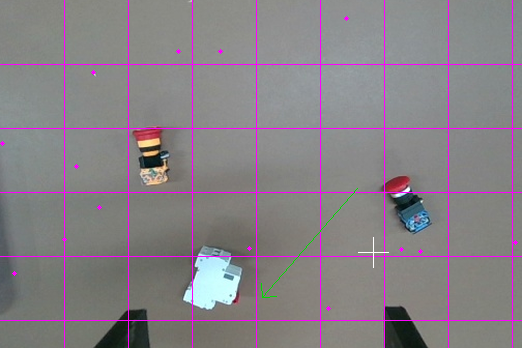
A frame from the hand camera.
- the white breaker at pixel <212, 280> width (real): 6.3 cm.
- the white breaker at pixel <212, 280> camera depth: 55.8 cm.
